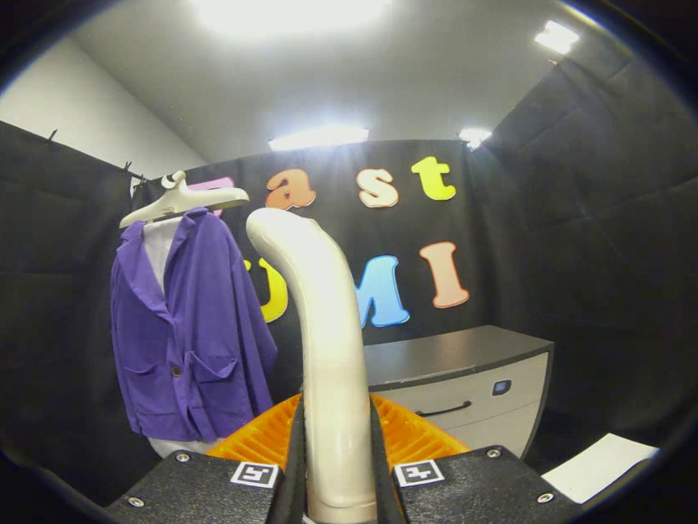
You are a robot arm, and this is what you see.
<question>Is the distance from the camera to the grey cabinet near 461,385 smaller than the distance from the camera to point 214,87?</question>
<answer>Yes</answer>
<question>Is the distance from the camera to the garment steamer near 327,342 smaller than the distance from the camera to the purple jacket near 190,333?</question>
<answer>Yes</answer>
<question>Is the distance from the camera to point 566,295 smaller than the distance from the camera to point 416,322?</question>
<answer>Yes</answer>
<question>Is the distance from the camera to point 485,198 smaller than the distance from the camera to point 375,356?</question>
<answer>No</answer>
<question>Is the distance from the camera to point 190,108 smaller than the distance from the camera to point 396,131?</question>
<answer>Yes</answer>
